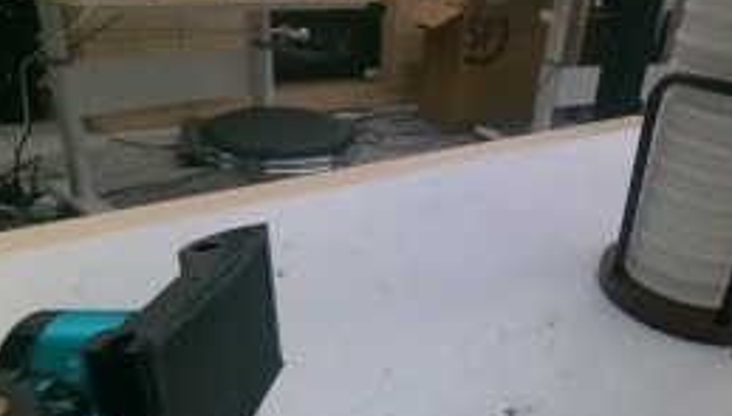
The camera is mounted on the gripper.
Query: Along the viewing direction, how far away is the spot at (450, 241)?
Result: Looks like 39.0 centimetres.
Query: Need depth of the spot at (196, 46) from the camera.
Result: Roughly 223.9 centimetres from the viewpoint.
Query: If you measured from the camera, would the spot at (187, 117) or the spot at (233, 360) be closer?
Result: The spot at (233, 360), it seems.
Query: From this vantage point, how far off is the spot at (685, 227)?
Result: I'd estimate 29.6 centimetres.
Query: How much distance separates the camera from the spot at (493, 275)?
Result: I'd say 35.4 centimetres.
